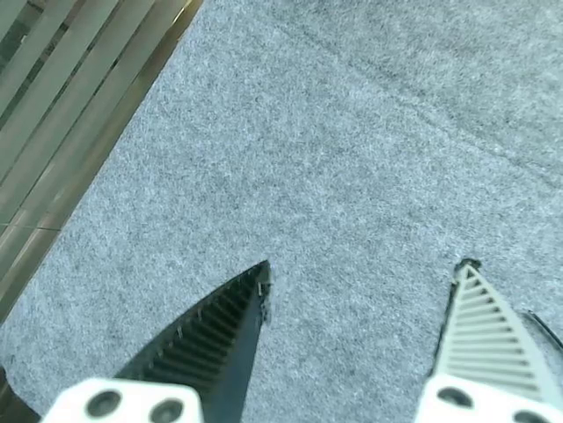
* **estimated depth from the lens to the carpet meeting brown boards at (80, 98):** 27.3 cm
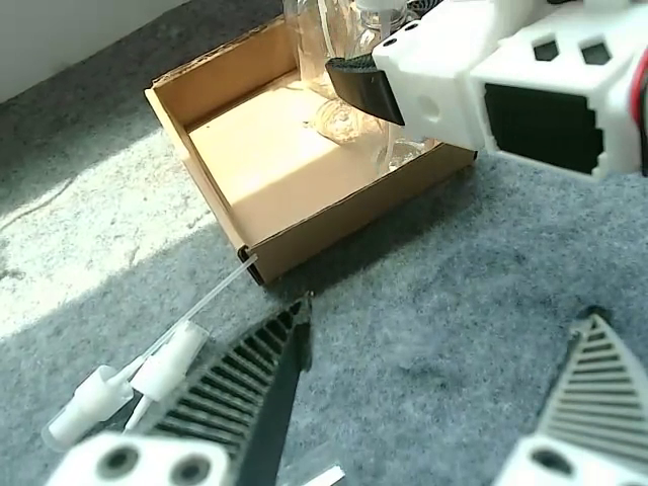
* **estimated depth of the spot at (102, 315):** 26.7 cm
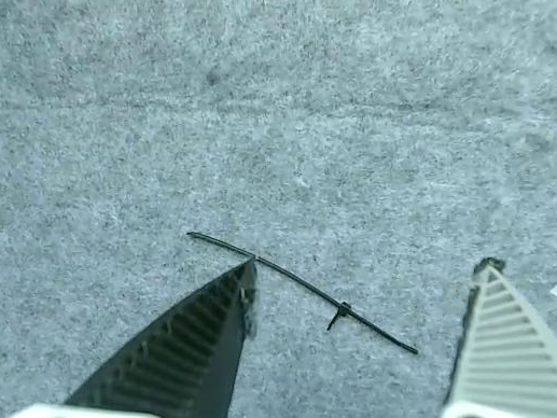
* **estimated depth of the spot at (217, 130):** 20.5 cm
